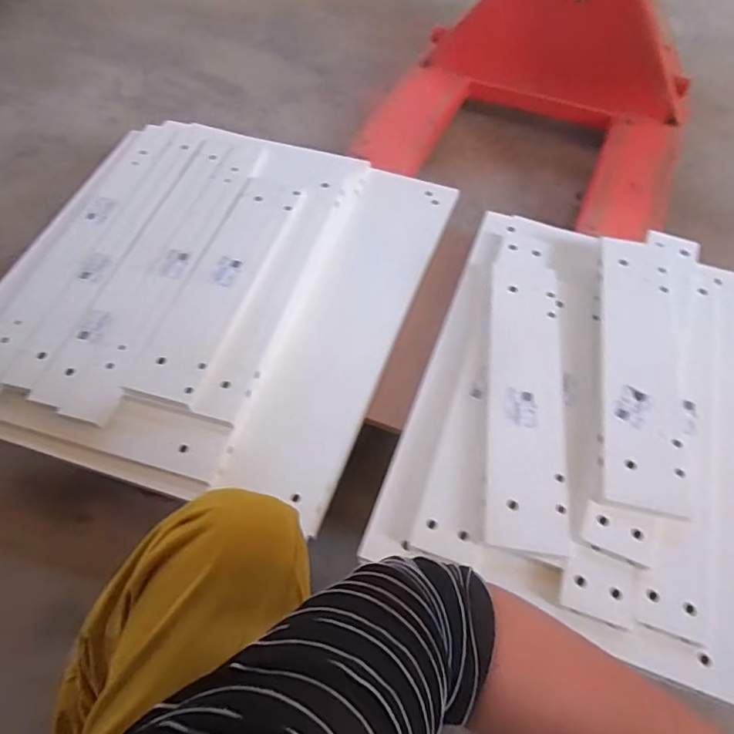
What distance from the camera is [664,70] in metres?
1.127

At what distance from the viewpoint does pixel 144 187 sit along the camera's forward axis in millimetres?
912

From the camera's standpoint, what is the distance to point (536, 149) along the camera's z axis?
4.204ft

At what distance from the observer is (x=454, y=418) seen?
71.5cm

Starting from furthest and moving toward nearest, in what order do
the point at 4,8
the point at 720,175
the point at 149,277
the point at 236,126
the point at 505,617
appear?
the point at 4,8 → the point at 236,126 → the point at 720,175 → the point at 149,277 → the point at 505,617

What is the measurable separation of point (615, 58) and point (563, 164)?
22.8 cm

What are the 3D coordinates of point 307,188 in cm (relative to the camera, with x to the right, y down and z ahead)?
(-10.5, -31.2, 91.6)

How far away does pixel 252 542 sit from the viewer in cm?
44.5

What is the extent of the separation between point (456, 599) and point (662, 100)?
1.271 metres

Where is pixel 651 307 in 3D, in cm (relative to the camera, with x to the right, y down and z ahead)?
(42.0, -8.8, 77.3)

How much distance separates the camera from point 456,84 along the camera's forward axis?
51.37 inches

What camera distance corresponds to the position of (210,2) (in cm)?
162.4

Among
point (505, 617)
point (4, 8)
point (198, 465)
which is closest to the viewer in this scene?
point (505, 617)

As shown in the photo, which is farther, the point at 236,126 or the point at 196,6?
the point at 196,6

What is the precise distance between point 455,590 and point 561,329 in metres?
0.552

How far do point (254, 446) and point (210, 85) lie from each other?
119.5 centimetres

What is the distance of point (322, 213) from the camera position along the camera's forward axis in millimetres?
903

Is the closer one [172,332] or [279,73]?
[172,332]

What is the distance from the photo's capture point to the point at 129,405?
27.94 inches

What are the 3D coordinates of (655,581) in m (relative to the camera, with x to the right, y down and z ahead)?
(0.333, 0.247, 0.603)

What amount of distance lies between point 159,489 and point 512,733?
0.526 metres

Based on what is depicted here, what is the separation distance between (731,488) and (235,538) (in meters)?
0.623

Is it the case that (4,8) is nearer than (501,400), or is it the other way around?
(501,400)
